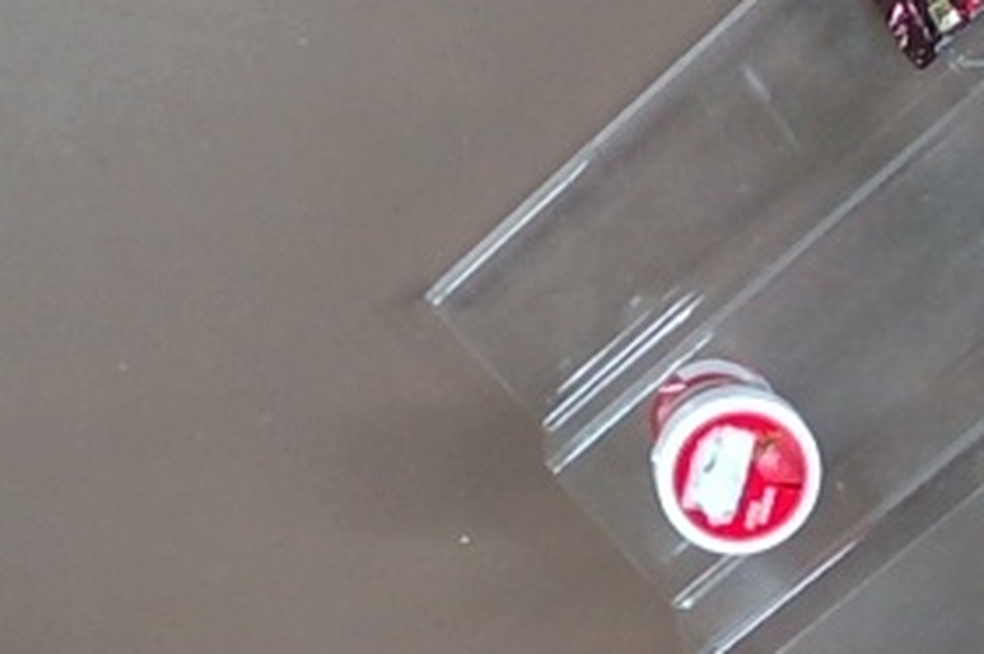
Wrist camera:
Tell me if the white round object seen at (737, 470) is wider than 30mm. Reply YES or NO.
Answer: YES
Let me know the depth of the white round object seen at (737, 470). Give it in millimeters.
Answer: 413mm
